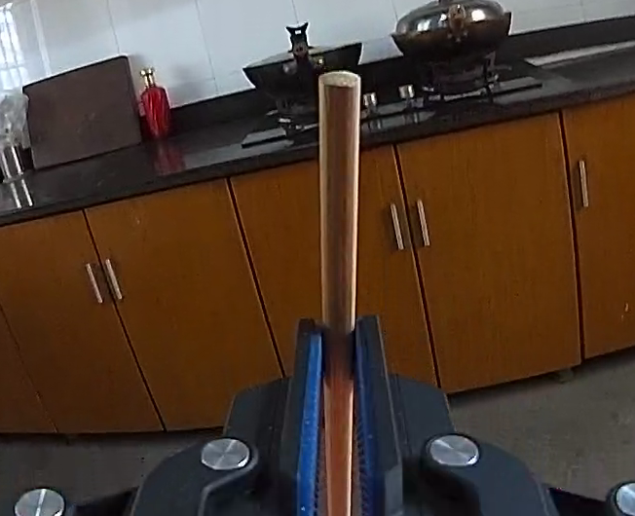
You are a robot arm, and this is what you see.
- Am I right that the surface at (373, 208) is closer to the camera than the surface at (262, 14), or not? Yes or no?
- Yes.
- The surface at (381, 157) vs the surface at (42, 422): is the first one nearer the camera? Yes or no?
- Yes.
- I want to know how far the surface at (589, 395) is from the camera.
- Around 1.42 m.
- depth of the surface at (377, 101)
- Around 1.44 m.
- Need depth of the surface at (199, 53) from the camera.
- Around 1.81 m.
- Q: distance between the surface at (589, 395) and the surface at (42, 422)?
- Around 1.59 m.
